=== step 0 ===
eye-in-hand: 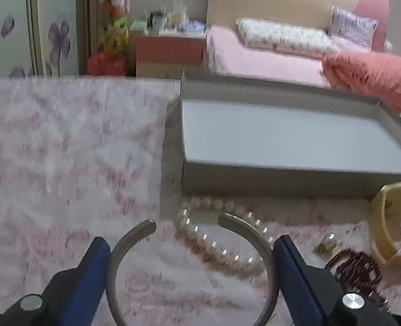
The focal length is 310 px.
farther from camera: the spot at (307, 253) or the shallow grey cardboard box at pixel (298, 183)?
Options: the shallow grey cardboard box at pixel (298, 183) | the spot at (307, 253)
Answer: the shallow grey cardboard box at pixel (298, 183)
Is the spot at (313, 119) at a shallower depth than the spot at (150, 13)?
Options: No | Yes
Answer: Yes
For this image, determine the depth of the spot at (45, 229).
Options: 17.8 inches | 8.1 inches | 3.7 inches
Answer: 8.1 inches
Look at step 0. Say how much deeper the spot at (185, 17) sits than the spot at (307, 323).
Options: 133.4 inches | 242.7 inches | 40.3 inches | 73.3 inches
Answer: 73.3 inches
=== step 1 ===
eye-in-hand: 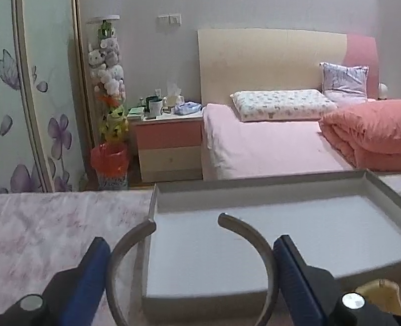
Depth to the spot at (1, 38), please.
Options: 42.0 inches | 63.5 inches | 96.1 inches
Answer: 42.0 inches
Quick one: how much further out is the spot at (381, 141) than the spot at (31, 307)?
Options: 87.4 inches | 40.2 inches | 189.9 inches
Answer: 40.2 inches
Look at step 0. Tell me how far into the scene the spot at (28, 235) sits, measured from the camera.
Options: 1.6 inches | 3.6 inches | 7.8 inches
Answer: 7.8 inches
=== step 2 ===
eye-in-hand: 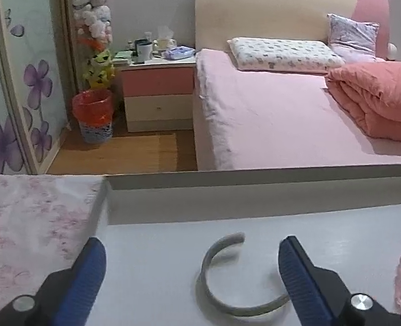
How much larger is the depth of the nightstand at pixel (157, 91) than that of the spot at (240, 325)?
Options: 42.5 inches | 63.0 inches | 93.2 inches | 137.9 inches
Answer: 63.0 inches
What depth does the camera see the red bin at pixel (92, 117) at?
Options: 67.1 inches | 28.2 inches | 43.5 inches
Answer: 67.1 inches
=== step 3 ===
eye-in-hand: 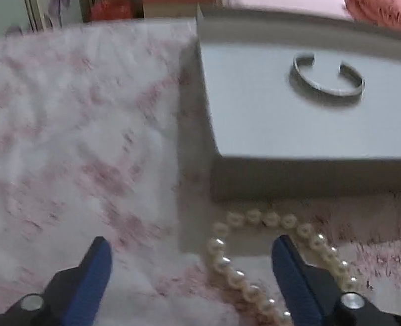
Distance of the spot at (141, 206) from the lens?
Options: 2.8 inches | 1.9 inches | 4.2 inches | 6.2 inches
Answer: 6.2 inches
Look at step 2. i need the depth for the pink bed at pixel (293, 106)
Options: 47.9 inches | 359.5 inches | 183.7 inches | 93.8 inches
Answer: 47.9 inches
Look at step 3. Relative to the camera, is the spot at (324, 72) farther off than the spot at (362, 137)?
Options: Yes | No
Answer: Yes
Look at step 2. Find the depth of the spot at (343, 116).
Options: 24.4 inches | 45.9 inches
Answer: 45.9 inches
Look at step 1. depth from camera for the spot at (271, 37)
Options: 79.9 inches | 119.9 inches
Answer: 79.9 inches
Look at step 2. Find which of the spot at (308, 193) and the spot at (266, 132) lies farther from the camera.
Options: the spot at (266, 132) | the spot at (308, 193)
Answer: the spot at (266, 132)
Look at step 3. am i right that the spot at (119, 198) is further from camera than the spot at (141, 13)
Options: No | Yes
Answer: No
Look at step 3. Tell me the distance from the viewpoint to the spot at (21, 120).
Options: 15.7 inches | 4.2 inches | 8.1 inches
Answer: 8.1 inches
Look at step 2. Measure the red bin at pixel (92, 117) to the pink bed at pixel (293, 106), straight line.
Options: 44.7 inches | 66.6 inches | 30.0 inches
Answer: 44.7 inches
